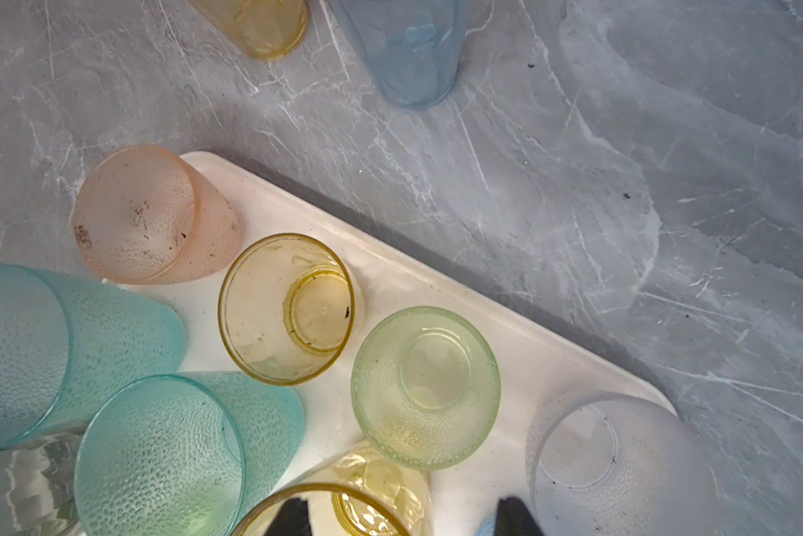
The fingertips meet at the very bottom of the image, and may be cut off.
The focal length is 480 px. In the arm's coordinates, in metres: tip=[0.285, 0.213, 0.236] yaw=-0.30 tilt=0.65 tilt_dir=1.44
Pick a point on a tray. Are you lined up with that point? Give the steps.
Tray: at (549, 366)
Where the gripper would land if lowered vertically: (448, 392)
Gap right in the picture ≈ 0.064 m
Gap up in the picture ≈ 0.016 m
Picture right, in the arm's axes = (cos(yaw), sin(yaw)) = (cos(-0.30), sin(-0.30)) = (0.955, -0.296)
Picture up, in the arm's axes = (-sin(yaw), cos(yaw)) = (0.296, 0.955)
Move = gap right × picture right + gap up × picture up = 0.064 × (0.955, -0.296) + 0.016 × (0.296, 0.955) = (0.066, -0.004) m
Target = tip + move = (0.285, 0.213) + (0.066, -0.004) = (0.351, 0.209) m
Length of the move = √(0.066² + (-0.004)²) = 0.066 m
Lined up (within 0.02 m)? 0.066 ≥ 0.02, so no
